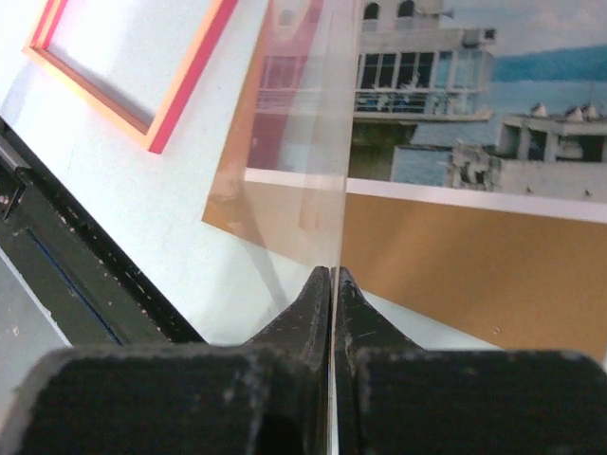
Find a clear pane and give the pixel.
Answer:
[306,143]

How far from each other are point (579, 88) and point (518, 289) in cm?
16.7

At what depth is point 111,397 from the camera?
33 millimetres

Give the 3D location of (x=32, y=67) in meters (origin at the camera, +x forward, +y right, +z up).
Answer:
(0.673, -0.426, 0.253)

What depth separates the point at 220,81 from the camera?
485 mm

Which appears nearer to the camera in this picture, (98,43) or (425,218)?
(425,218)

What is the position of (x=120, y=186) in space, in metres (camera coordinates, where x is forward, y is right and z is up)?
(0.555, -0.240, 0.054)

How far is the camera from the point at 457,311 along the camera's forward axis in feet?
1.111

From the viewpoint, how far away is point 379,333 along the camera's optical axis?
8.5 centimetres

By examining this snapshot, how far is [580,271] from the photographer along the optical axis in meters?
0.297

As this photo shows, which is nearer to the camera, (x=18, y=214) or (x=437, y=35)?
(x=437, y=35)

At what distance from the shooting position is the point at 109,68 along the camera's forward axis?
58.2 cm

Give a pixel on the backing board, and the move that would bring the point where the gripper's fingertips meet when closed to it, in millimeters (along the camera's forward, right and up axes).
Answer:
[497, 275], offset (176, 150, -22)

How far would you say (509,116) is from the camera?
0.328 m

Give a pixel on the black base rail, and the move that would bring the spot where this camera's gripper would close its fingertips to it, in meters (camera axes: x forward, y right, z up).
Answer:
[70, 275], offset (0.437, -0.332, -0.049)

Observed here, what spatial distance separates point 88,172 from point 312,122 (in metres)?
0.352

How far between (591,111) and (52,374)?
376mm

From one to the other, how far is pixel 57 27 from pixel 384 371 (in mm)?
789

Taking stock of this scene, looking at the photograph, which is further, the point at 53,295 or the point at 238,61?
the point at 53,295

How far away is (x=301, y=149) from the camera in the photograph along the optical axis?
42.6cm
